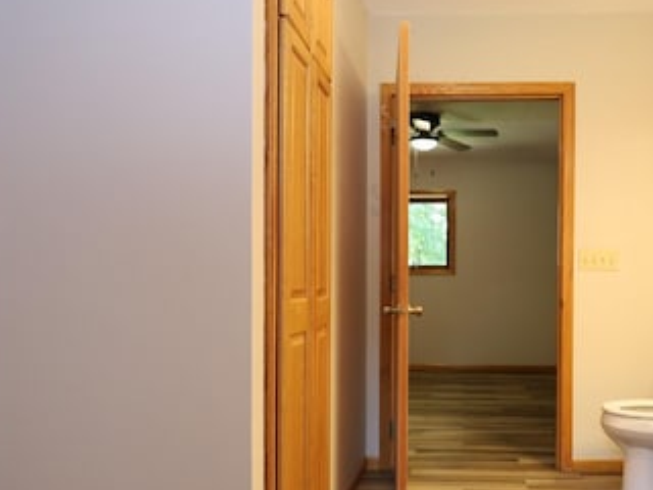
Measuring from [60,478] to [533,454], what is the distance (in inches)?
117

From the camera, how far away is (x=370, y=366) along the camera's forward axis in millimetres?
3901

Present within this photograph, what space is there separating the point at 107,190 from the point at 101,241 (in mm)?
125

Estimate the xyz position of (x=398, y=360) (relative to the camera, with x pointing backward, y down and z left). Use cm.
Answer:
(-280, 45, -28)

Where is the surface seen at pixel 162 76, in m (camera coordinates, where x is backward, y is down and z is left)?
(-1.87, -0.40, 0.38)

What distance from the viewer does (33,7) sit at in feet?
6.29

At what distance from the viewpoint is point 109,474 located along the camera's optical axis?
1.85 meters

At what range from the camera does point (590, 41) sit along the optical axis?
3.78 meters

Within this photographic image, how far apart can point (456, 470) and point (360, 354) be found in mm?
837

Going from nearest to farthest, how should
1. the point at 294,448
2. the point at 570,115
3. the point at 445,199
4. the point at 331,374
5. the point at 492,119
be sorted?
1. the point at 294,448
2. the point at 331,374
3. the point at 570,115
4. the point at 492,119
5. the point at 445,199

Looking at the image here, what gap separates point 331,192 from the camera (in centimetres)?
292

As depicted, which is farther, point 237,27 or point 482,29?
point 482,29

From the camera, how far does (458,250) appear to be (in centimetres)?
812

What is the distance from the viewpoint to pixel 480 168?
805cm

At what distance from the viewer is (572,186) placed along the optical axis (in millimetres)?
3762

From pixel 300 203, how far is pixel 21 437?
3.16 feet

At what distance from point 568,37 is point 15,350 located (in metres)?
3.10

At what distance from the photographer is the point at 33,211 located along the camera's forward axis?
1905 mm

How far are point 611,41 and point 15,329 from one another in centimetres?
319

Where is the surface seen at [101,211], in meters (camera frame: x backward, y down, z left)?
(-1.88, -0.08, 0.53)

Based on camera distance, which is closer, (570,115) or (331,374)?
(331,374)

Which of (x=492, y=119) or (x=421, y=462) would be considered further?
(x=492, y=119)

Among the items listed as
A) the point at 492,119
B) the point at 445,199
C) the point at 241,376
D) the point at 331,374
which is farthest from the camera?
the point at 445,199
